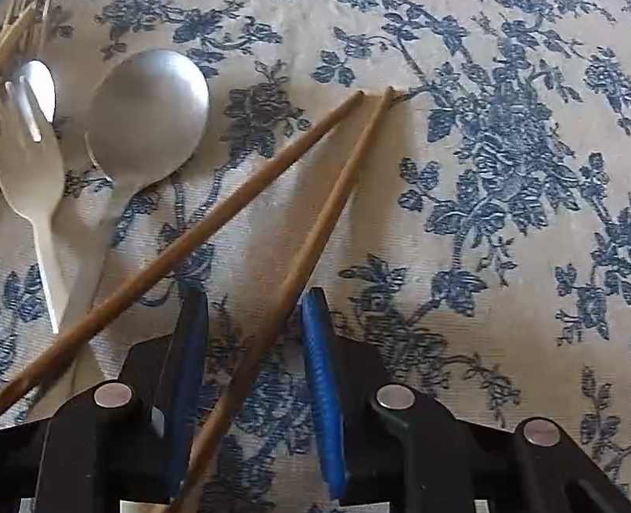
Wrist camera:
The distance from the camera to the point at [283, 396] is 12.4 centimetres.
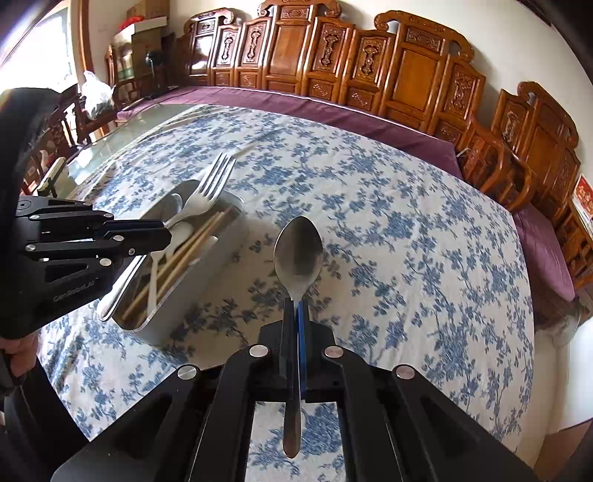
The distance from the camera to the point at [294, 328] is 10.0 centimetres.
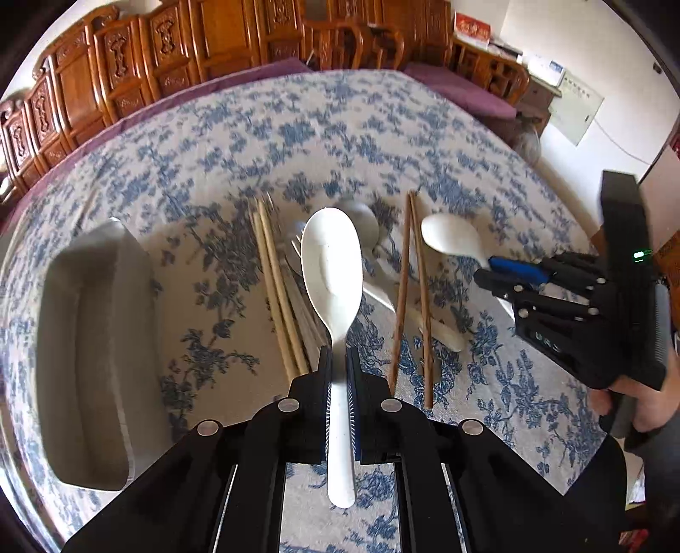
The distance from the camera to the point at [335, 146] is 28.4 centimetres.
